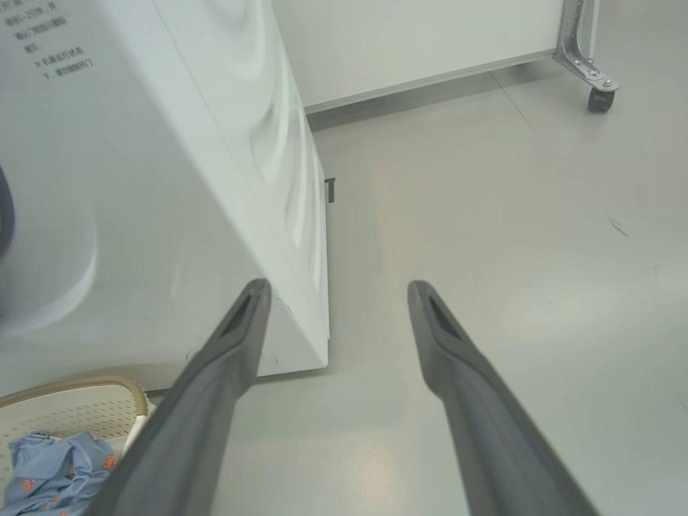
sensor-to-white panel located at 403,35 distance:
69.2 centimetres
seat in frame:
false
